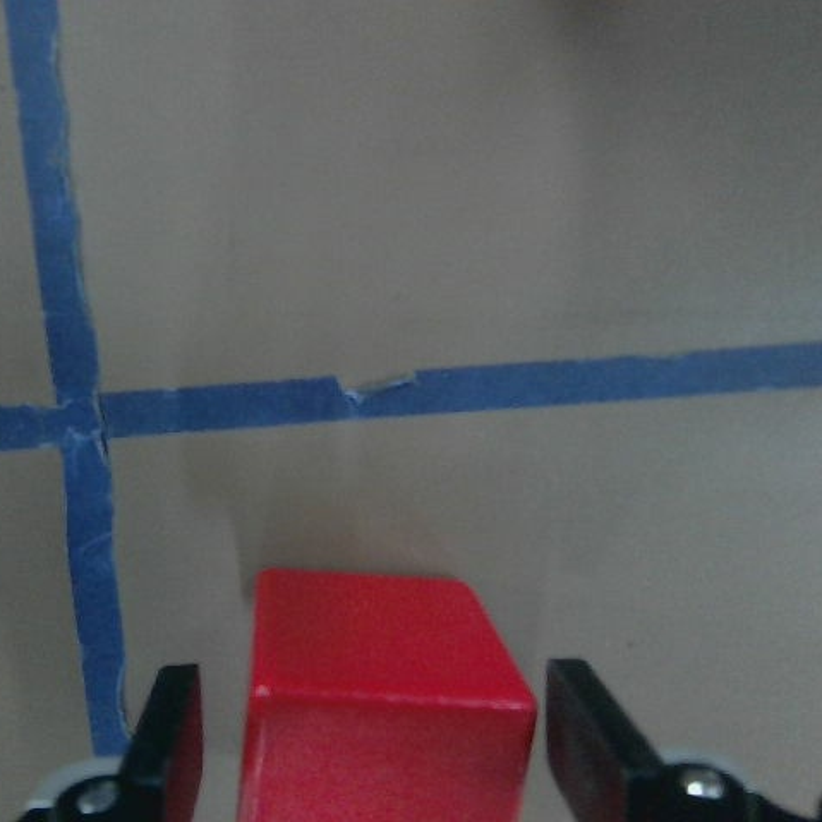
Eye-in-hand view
Q1. How far sideways must you move the gripper to be aligned with the red block located at 393,714?
A1. 0.2cm right

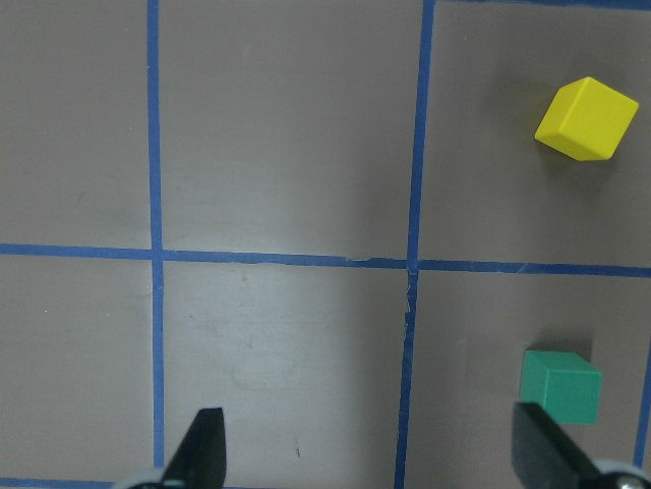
Q2. How far sideways must you move the gripper to be aligned with the yellow block located at 588,116?
A2. 19.6cm right

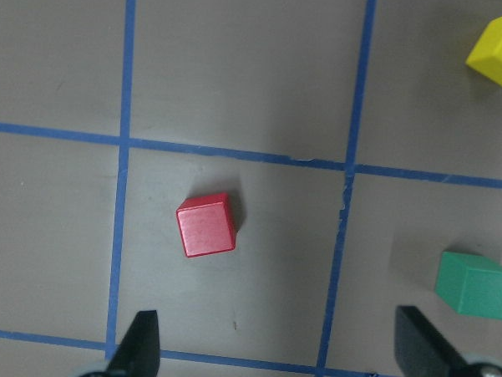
Q3. How far sideways must you move the gripper to be aligned with the yellow block located at 489,55?
A3. 21.0cm right

